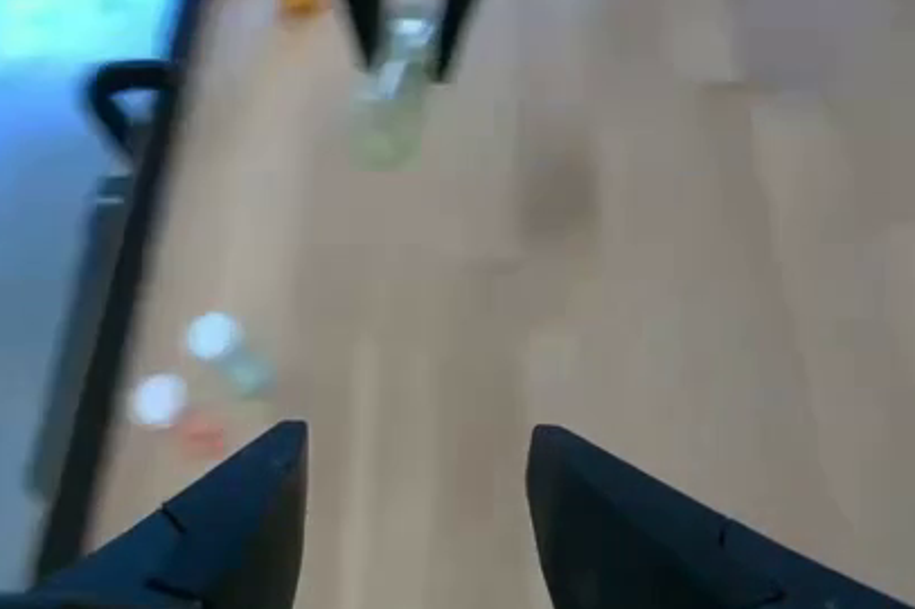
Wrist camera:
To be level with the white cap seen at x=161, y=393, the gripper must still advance 254mm.
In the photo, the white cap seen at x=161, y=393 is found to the left of the gripper.
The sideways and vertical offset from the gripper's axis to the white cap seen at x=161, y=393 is 114mm to the left and 105mm down.
